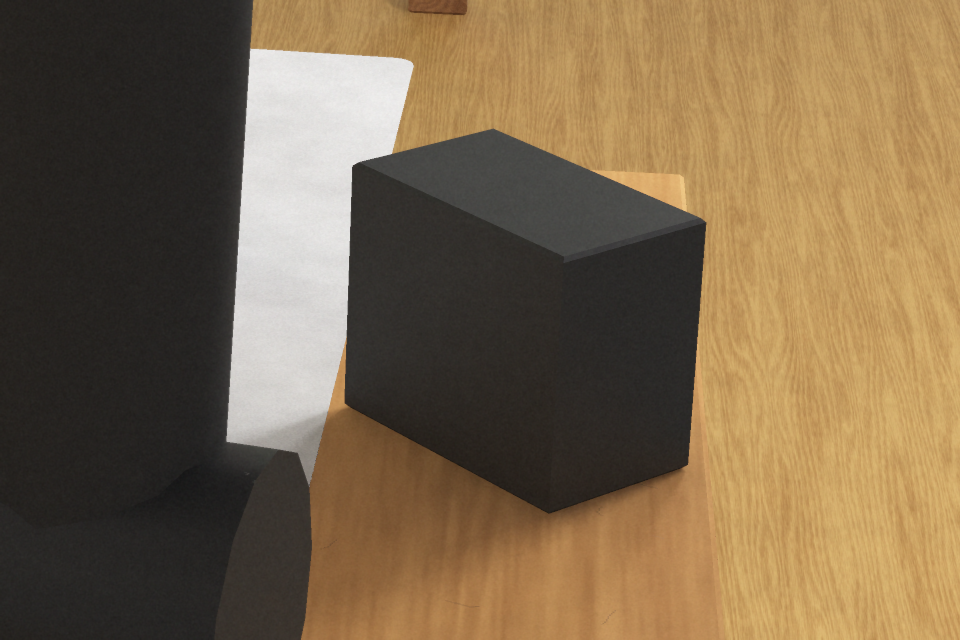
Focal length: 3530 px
The block at [523, 316] appears at a camera distance of 44.6 inches.
When the surface at [798, 230] and the surface at [481, 446] are compared by distance to the camera, the closer is the surface at [481, 446].
Measured from the camera, the surface at [216, 191] is 28.6 inches away.
